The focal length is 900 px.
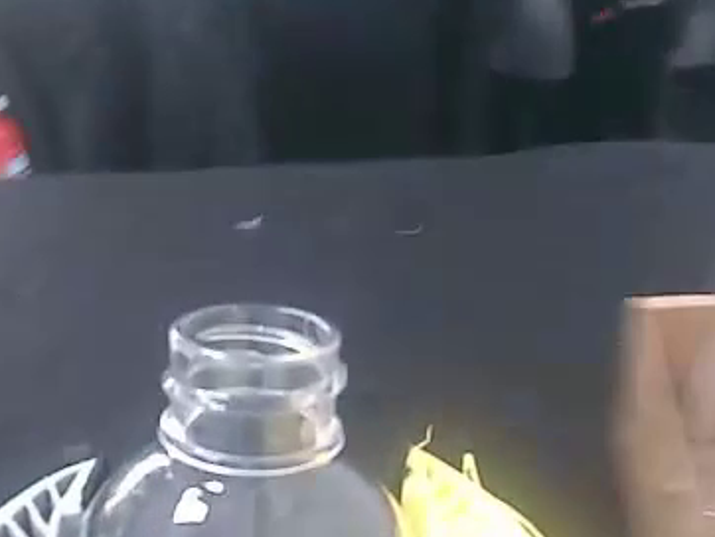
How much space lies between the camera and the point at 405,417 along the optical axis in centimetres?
31.2

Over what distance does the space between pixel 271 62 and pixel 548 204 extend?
0.932 ft

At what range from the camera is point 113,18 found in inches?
23.51

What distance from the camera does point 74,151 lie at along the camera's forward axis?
65.8cm

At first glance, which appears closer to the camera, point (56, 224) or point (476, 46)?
point (56, 224)

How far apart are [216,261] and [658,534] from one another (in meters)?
0.230

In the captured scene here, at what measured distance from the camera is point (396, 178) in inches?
17.93

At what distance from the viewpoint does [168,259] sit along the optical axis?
0.409m

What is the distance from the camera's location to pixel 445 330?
352 millimetres

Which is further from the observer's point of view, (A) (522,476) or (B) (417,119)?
(B) (417,119)

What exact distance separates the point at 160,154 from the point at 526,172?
31.2 centimetres

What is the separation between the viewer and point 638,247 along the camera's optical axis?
390 millimetres

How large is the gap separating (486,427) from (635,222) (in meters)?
0.145

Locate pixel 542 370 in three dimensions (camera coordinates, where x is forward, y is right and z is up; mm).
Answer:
(328, 64, -36)

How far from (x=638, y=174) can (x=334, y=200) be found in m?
0.139

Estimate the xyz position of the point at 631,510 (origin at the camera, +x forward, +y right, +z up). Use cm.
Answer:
(26.8, 7.7, -7.0)

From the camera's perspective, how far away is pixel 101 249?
1.377 ft

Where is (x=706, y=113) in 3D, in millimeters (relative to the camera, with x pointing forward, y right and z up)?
(1405, 497, 222)

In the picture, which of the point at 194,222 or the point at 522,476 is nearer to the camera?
the point at 522,476

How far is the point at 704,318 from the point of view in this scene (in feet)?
0.863

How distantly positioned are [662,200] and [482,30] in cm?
29.5

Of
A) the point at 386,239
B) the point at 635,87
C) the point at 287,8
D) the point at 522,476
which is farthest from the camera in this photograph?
the point at 635,87

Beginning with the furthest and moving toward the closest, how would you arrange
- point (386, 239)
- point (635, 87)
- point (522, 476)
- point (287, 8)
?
point (635, 87) → point (287, 8) → point (386, 239) → point (522, 476)
